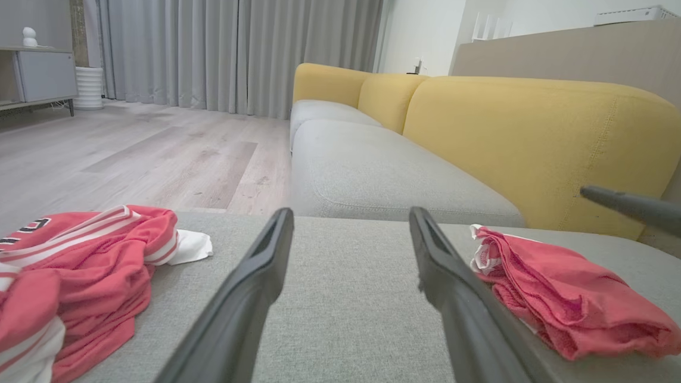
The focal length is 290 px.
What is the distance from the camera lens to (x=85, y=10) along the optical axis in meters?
2.80

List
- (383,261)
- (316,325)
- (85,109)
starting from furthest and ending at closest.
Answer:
1. (85,109)
2. (383,261)
3. (316,325)

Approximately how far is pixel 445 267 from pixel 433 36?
95.97 inches

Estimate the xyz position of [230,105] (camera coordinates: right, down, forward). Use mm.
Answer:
(-1340, -1060, 3600)

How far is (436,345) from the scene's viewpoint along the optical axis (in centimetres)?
23.8

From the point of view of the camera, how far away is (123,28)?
3140 mm

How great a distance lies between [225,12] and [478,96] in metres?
3.27

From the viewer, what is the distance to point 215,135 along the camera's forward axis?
2.43 meters

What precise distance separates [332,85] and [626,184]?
2.50m

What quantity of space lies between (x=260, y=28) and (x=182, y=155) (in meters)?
2.25

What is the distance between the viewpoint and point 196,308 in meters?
0.25

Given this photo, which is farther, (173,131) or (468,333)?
(173,131)

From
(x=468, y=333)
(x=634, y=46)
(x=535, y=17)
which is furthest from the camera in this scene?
(x=535, y=17)

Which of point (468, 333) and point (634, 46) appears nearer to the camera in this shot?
point (468, 333)

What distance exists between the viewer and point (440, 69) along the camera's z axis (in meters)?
1.97

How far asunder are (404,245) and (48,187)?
1.56 meters

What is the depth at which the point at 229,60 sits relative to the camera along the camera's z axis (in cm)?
342.7

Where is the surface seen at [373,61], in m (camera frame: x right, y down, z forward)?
(0.426, -1.656, 3.688)

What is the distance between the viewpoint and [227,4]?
10.559 feet

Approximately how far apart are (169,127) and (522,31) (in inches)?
106.19

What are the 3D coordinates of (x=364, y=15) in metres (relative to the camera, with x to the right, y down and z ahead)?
(0.296, -2.125, 3.485)

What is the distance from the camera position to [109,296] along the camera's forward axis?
0.21 m
